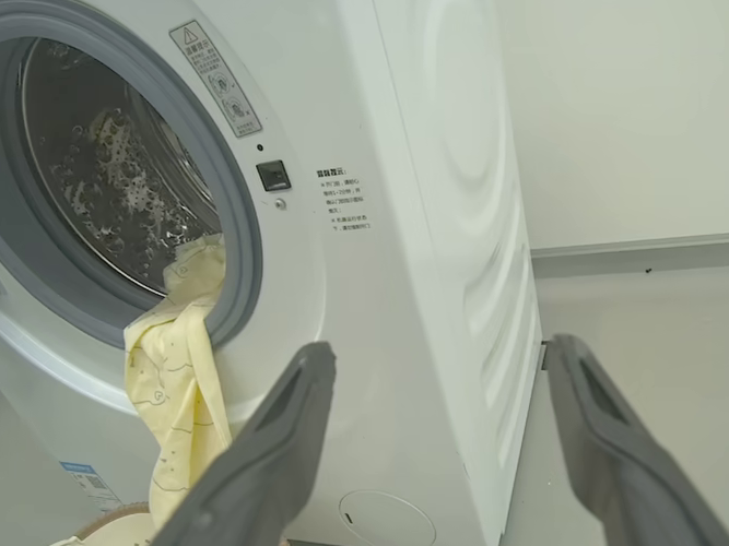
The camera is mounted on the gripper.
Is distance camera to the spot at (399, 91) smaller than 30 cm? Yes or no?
No.
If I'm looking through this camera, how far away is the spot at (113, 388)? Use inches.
It's about 26.1 in away.
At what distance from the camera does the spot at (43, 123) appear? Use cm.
62.3 cm from the camera.
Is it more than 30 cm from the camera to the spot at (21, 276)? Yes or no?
Yes.
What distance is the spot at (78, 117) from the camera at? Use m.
The spot at (78, 117) sits about 0.645 m away.
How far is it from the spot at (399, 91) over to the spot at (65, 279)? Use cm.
Around 44.1 cm.
